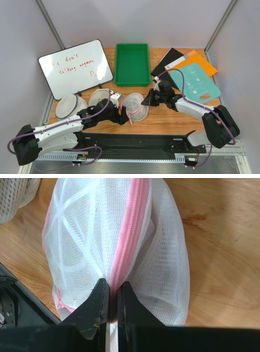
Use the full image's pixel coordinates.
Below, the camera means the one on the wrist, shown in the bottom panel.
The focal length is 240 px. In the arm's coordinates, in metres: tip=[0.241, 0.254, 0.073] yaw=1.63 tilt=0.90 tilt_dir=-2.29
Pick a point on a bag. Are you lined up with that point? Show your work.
Bag: at (105, 223)
Where the gripper would land, going straight down: (168, 260)
Gap right in the image ≈ 0.001 m
Gap up in the image ≈ 0.038 m
Image right, in the arm's axes = (cos(yaw), sin(yaw)) = (cos(1.63), sin(1.63)) = (-0.059, 0.998)
Image up, in the arm's axes = (-sin(yaw), cos(yaw)) = (-0.998, -0.059)
Move = gap right * image right + gap up * image up = 0.001 * (-0.059, 0.998) + 0.038 * (-0.998, -0.059) = (-0.038, -0.001) m
Target = tip + move = (0.241, 0.254) + (-0.038, -0.001) = (0.203, 0.253) m
Distance to move = sqrt((-0.038)^2 + (-0.001)^2) = 0.038 m
Lined up (within 0.02 m)? 0.038 >= 0.02, so no
